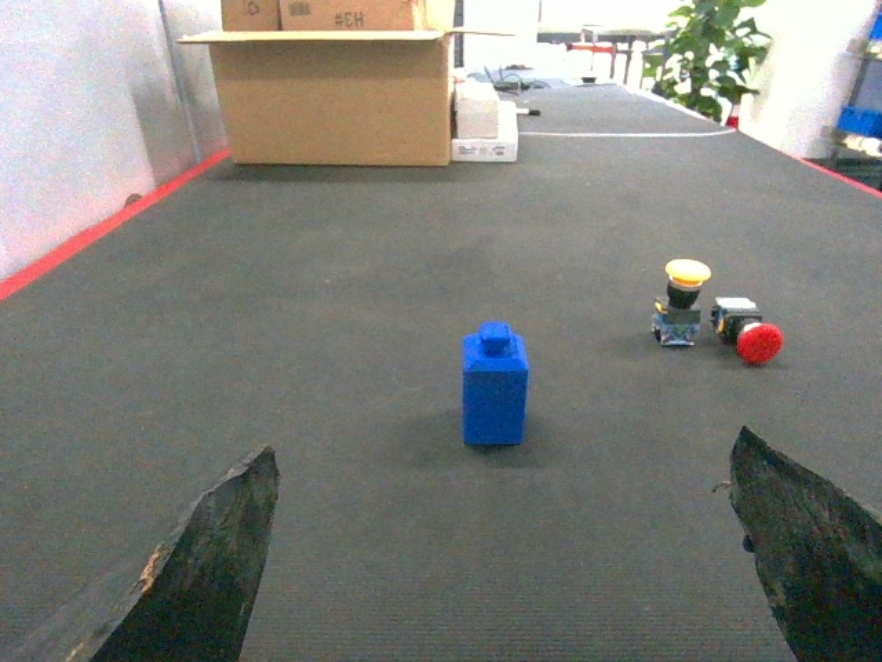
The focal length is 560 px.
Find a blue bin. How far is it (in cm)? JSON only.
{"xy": [494, 352], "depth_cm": 39.6}
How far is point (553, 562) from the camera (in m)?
0.339
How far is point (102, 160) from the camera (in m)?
0.907
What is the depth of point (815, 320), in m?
0.584
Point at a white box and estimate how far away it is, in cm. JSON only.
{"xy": [500, 151], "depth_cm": 117.1}
